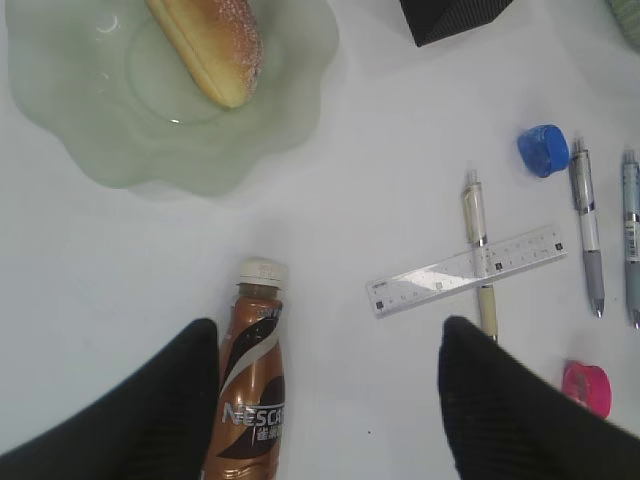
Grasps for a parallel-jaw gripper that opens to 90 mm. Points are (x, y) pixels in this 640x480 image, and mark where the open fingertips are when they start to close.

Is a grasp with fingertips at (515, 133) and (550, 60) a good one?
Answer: No

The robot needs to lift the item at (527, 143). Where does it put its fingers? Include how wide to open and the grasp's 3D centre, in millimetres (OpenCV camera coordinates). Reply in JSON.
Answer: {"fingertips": [[517, 108], [558, 198]], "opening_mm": 81, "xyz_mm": [178, -58, 408]}

